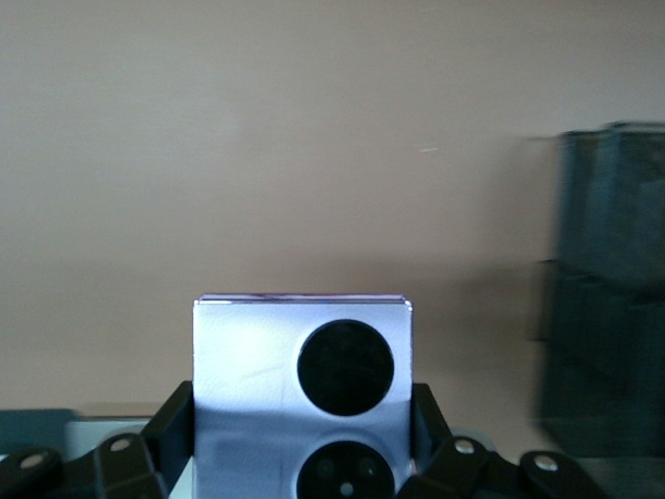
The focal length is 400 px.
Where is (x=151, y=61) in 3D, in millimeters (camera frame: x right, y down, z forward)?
(-179, -184, 388)

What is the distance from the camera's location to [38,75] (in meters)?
0.386

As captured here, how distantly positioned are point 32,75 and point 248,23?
0.707 ft

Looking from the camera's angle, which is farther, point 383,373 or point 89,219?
point 89,219

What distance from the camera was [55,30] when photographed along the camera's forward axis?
381 mm

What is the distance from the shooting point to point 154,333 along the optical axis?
43.1 centimetres

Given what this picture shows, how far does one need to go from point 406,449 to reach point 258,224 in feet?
1.031

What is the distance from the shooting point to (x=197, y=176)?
0.407m

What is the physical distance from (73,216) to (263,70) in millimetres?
244

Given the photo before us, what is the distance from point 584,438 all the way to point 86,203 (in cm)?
53.5

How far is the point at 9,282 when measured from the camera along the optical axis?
417 mm

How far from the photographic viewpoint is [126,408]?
443 mm

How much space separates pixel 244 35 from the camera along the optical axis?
388 mm

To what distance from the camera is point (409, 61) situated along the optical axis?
0.398 metres

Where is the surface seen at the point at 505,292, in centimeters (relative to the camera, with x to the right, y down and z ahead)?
(18.6, 4.5, 43.8)

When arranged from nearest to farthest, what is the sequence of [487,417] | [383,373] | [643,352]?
[383,373], [643,352], [487,417]

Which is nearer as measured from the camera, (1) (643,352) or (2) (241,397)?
(2) (241,397)

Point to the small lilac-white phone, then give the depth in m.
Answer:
(302, 400), 0.135 m
